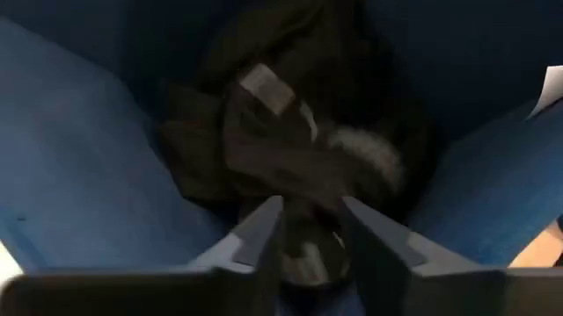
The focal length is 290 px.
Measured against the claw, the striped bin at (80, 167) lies left.
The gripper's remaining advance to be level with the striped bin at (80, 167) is 88 mm.
